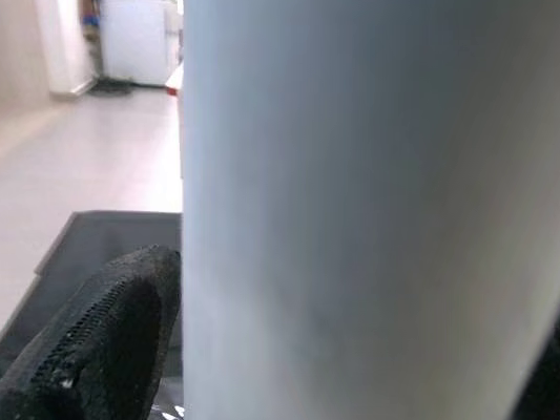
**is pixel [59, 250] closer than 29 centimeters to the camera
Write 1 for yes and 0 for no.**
0

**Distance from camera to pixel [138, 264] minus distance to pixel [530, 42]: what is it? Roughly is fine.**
~4 centimeters

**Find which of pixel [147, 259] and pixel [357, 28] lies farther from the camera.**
pixel [147, 259]

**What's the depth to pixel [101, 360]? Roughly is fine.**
~6 centimeters

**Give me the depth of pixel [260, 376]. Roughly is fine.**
~6 centimeters

